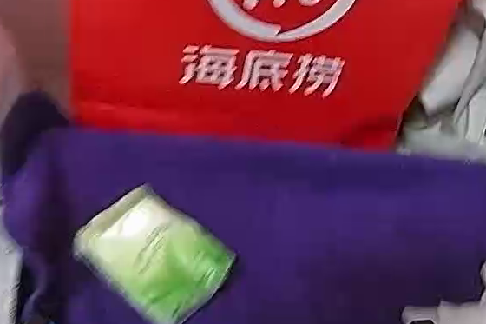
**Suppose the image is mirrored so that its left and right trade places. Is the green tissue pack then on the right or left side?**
right

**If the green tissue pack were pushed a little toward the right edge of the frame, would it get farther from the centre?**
no

